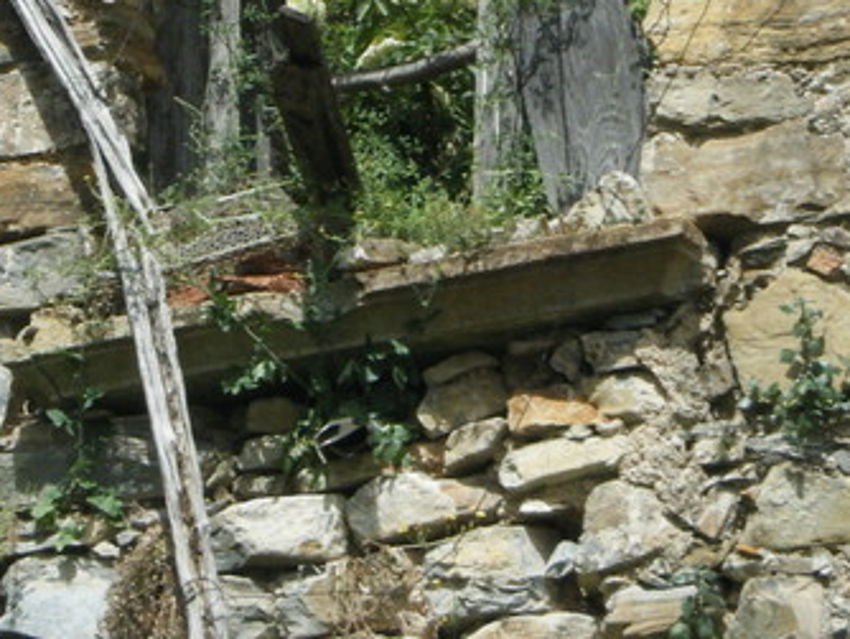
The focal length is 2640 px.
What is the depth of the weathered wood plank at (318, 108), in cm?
426.2
